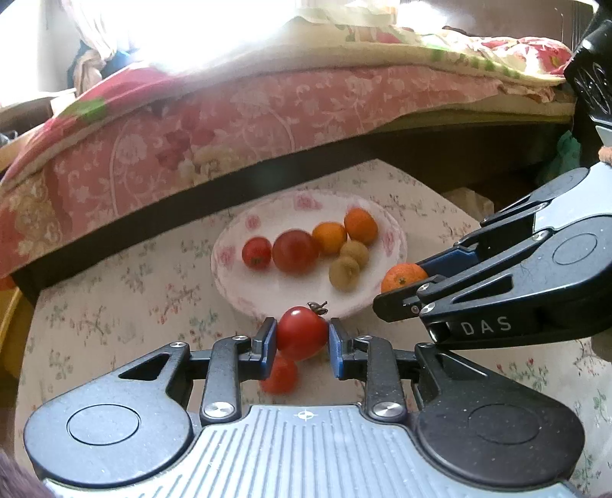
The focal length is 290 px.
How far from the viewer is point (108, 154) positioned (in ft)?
0.908

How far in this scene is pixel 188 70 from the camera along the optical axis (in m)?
0.269

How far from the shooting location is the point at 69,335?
9.13 inches

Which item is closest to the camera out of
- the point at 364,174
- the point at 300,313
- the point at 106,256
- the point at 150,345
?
the point at 300,313

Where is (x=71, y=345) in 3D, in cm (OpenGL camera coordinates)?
(-25.3, -9.4, -22.2)

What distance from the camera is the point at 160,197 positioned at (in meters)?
0.320

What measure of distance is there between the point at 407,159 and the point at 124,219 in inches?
17.82

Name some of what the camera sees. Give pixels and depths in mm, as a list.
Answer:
- red tomato [297, 337]: 141 mm
- white floral plate [298, 295]: 250 mm

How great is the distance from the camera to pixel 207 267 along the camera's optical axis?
0.300m

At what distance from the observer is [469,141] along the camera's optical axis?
0.499 meters

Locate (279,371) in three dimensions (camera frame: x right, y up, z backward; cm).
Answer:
(-1.7, -7.7, -18.3)

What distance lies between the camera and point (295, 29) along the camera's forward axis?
335 mm

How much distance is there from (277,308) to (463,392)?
18.7 centimetres

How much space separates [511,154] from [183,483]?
2.868ft

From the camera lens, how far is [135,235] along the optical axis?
1.084 feet

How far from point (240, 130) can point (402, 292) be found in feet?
0.947

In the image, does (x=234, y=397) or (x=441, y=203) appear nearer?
(x=234, y=397)

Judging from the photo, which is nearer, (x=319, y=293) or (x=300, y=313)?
(x=300, y=313)
